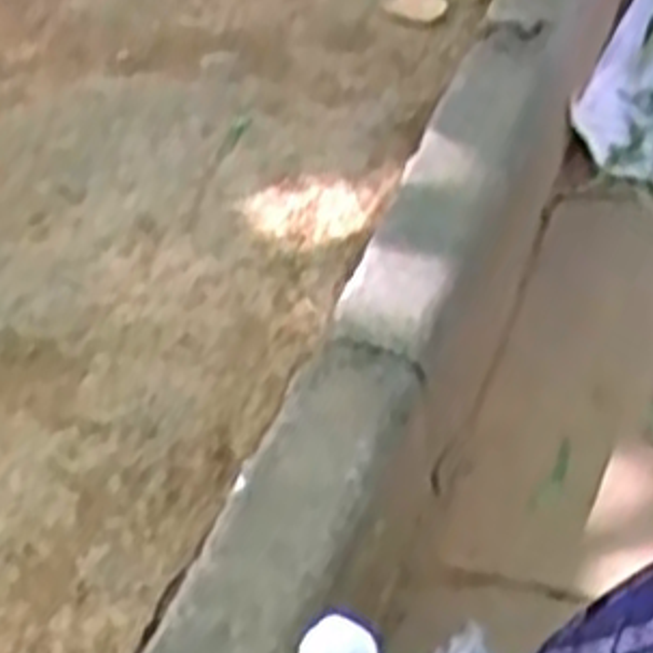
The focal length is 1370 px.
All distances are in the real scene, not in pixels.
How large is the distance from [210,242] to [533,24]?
387mm

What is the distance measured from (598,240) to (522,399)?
8.03 inches

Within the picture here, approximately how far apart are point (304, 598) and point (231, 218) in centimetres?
42.9

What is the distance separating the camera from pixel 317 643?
0.69m

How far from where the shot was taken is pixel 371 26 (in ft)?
4.56

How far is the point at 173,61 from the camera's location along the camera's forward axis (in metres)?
1.38

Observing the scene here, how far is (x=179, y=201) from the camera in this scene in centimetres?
118.7

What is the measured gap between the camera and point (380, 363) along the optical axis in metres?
0.97

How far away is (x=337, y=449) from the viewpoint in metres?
0.91

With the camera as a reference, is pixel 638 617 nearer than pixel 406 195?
Yes

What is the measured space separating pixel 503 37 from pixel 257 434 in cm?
52.2

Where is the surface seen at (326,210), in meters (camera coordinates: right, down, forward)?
(0.000, -0.098, 1.152)

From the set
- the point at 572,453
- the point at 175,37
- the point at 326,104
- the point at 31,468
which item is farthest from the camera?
the point at 175,37

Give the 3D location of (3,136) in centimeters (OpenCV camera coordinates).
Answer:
(-30.0, -17.6, 127.6)

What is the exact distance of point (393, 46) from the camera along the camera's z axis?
136.9cm

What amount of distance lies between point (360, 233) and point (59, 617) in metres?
0.41

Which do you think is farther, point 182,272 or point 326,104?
point 326,104

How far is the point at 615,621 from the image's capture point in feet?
1.43

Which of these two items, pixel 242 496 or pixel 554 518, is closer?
pixel 242 496

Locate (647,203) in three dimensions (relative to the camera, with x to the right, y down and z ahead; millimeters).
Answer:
(301, -115, 1284)

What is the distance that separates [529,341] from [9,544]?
475mm

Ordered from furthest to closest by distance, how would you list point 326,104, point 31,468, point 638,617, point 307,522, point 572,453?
point 326,104 > point 572,453 > point 31,468 > point 307,522 > point 638,617

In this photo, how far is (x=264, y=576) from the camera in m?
0.84
